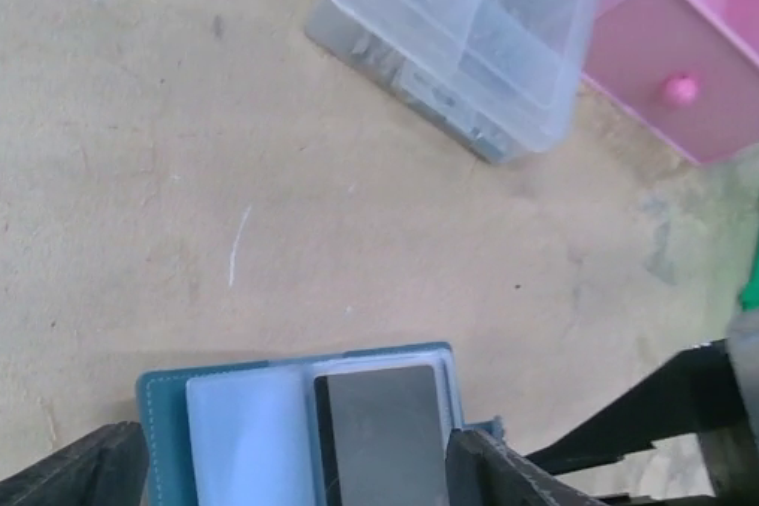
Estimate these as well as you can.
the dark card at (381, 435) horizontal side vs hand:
right
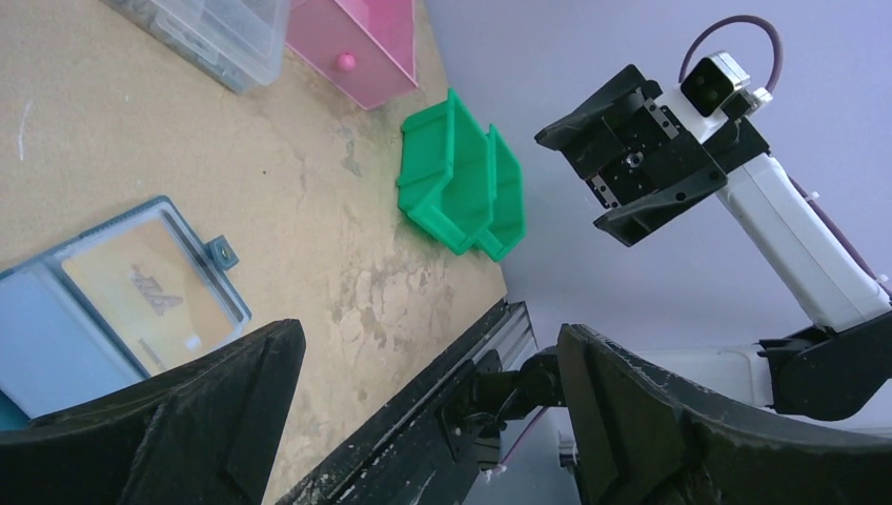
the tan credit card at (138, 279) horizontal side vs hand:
left
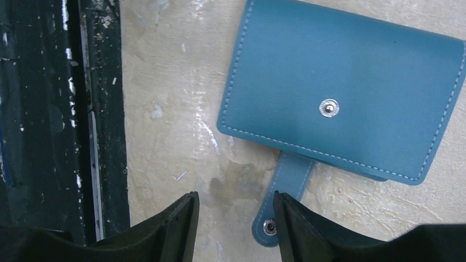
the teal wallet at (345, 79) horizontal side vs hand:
right
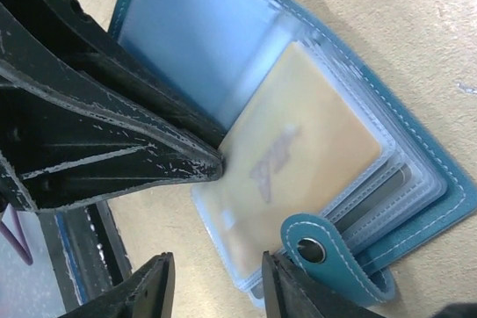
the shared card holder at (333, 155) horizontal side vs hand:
right
